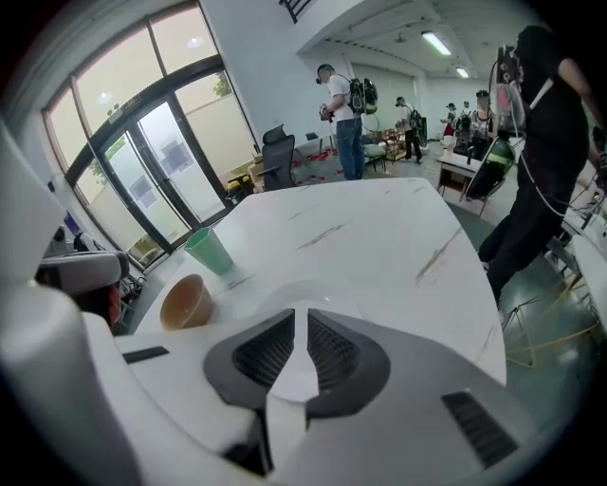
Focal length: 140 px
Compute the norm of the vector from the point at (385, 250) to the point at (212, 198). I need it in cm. 288.6
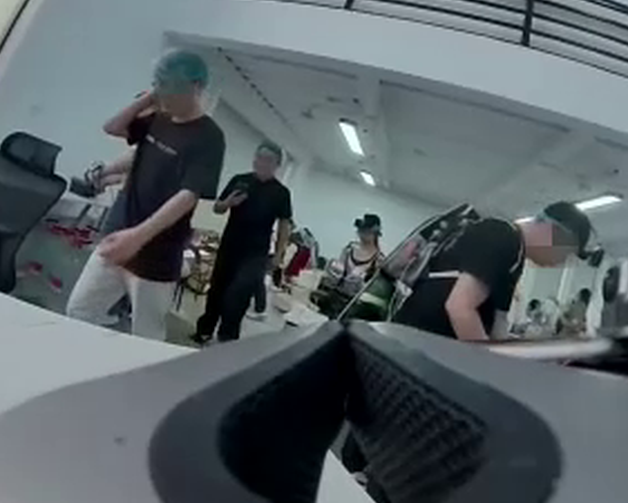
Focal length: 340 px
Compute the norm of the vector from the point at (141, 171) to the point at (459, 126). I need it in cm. 319.8
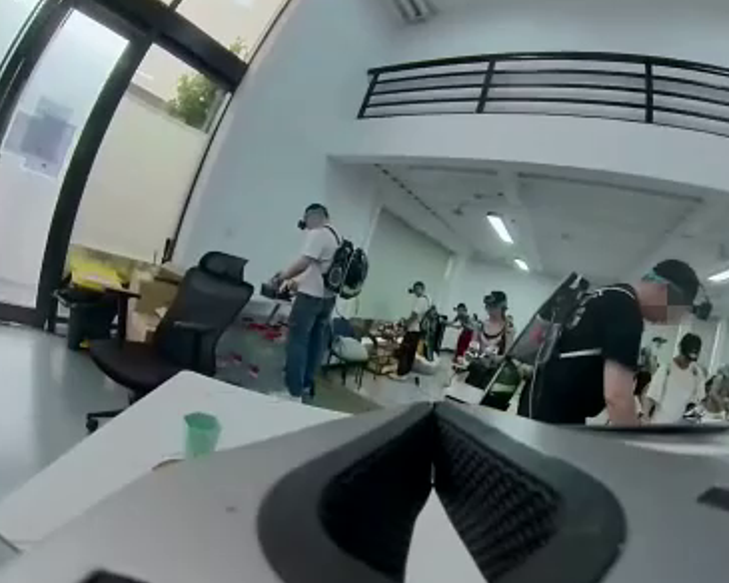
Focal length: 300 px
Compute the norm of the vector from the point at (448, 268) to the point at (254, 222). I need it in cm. 395.6
